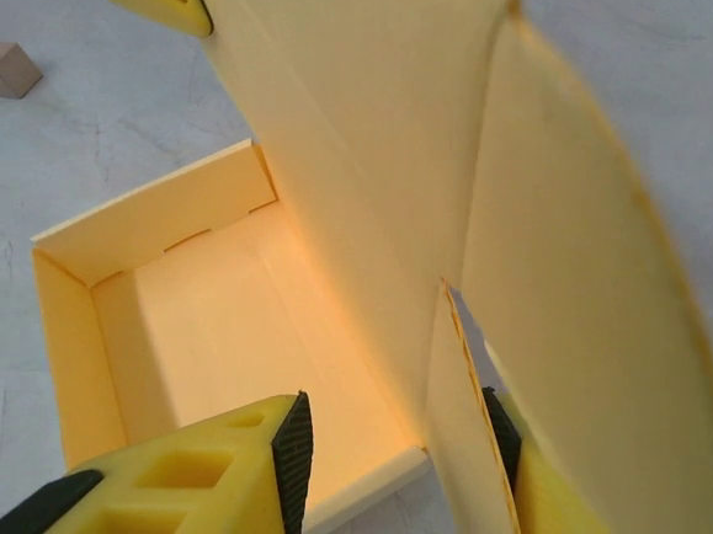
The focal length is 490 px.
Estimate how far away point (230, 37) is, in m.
0.155
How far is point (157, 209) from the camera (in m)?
0.216
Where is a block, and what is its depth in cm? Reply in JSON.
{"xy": [20, 73], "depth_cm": 37.3}
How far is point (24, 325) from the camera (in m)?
0.263
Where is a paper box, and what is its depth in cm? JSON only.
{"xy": [439, 153], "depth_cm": 6.3}
